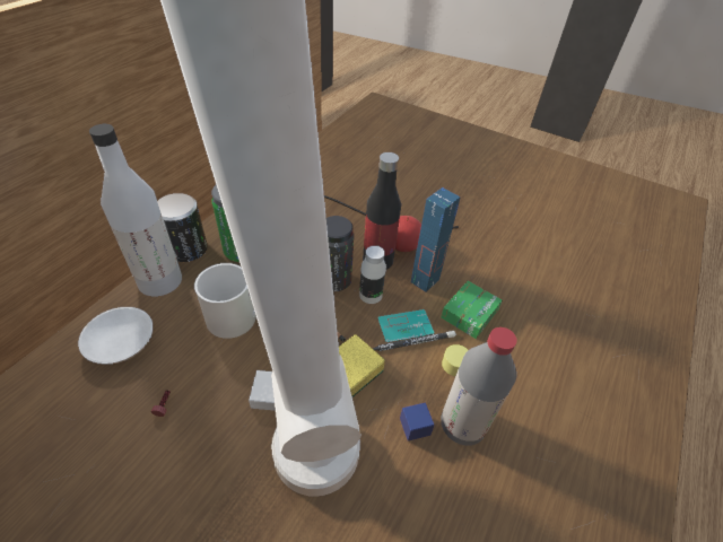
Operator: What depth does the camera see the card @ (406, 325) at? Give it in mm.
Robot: roughly 804 millimetres
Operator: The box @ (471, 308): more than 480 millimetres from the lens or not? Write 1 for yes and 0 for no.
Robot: 1
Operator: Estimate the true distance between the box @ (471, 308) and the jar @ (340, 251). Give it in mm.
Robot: roughly 244 millimetres
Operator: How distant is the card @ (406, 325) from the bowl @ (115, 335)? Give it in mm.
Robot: roughly 475 millimetres
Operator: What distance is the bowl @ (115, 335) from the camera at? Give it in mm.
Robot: roughly 757 millimetres
